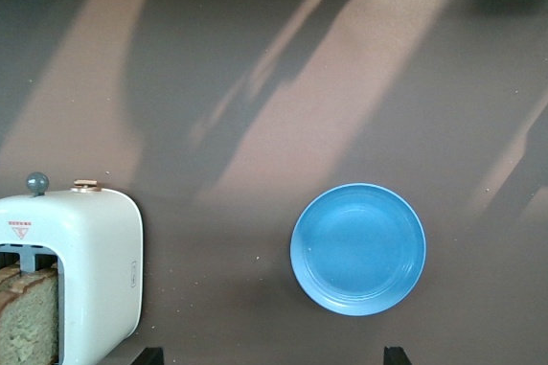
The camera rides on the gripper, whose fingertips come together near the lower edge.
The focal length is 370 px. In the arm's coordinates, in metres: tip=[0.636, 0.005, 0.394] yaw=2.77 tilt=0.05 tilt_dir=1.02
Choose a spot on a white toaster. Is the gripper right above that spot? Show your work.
White toaster: at (83, 228)
Where the gripper would land: (295, 218)
Gap right in the image ~ -0.233 m
Gap up in the image ~ 0.017 m (measured in the arm's xy plane; from this camera angle, the point appears below the landing spot)
Image right, in the arm's axes = (cos(yaw), sin(yaw)) = (cos(2.77), sin(2.77)) = (-0.932, 0.363)
Image up, in the arm's axes = (-sin(yaw), cos(yaw)) = (-0.363, -0.932)
Move = gap right * image right + gap up * image up = -0.233 * (-0.932, 0.363) + 0.017 * (-0.363, -0.932) = (0.211, -0.100) m
Target = tip + move = (0.636, 0.005) + (0.211, -0.100) = (0.847, -0.095) m
Distance to move = sqrt(0.211**2 + (-0.100)**2) = 0.233 m
Lined up (within 0.02 m)? 0.233 >= 0.02, so no
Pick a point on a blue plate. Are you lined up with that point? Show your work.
Blue plate: at (358, 239)
Where the gripper would land: (295, 218)
Gap right in the image ~ 0.095 m
Gap up in the image ~ -0.033 m
Image right, in the arm's axes = (cos(yaw), sin(yaw)) = (cos(2.77), sin(2.77)) = (-0.932, 0.363)
Image up, in the arm's axes = (-sin(yaw), cos(yaw)) = (-0.363, -0.932)
Move = gap right * image right + gap up * image up = 0.095 * (-0.932, 0.363) + (-0.033) * (-0.363, -0.932) = (-0.077, 0.065) m
Target = tip + move = (0.636, 0.005) + (-0.077, 0.065) = (0.559, 0.070) m
Distance to move = sqrt((-0.077)**2 + 0.065**2) = 0.101 m
Lined up (within 0.02 m)? 0.101 >= 0.02, so no
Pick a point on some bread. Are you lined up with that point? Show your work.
Bread: at (22, 300)
Where the gripper would land: (295, 218)
Gap right in the image ~ -0.272 m
Gap up in the image ~ -0.047 m
Image right, in the arm's axes = (cos(yaw), sin(yaw)) = (cos(2.77), sin(2.77)) = (-0.932, 0.363)
Image up, in the arm's axes = (-sin(yaw), cos(yaw)) = (-0.363, -0.932)
Move = gap right * image right + gap up * image up = -0.272 * (-0.932, 0.363) + (-0.047) * (-0.363, -0.932) = (0.271, -0.055) m
Target = tip + move = (0.636, 0.005) + (0.271, -0.055) = (0.907, -0.050) m
Distance to move = sqrt(0.271**2 + (-0.055)**2) = 0.277 m
Lined up (within 0.02 m)? 0.277 >= 0.02, so no
